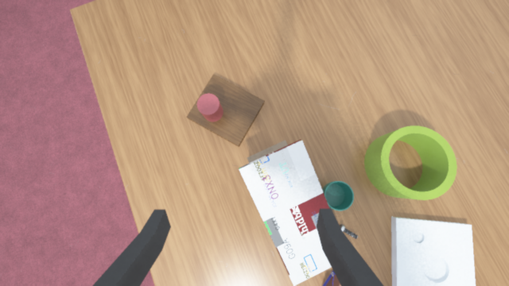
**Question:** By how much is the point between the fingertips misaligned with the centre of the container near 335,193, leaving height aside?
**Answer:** 4.7 in

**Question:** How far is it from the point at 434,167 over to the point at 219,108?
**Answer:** 12.2 in

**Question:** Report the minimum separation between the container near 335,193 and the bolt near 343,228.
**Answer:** 0.9 in

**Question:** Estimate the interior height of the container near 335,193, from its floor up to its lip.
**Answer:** 1.0 in

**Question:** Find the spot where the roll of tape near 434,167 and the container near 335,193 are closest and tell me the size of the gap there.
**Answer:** 1.6 in

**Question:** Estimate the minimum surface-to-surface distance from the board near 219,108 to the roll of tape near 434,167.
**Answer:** 6.8 in

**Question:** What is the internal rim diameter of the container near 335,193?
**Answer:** 1.4 in

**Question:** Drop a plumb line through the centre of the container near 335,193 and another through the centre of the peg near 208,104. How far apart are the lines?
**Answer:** 8.6 in

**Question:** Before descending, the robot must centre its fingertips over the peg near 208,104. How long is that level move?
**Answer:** 5.6 in

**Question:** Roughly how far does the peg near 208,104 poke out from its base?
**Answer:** 1.4 in

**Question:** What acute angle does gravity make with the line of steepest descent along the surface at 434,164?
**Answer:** 0 deg

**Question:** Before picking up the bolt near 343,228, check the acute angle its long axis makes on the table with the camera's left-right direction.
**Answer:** 30 deg

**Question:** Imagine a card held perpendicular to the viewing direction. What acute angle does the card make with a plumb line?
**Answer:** 80 deg

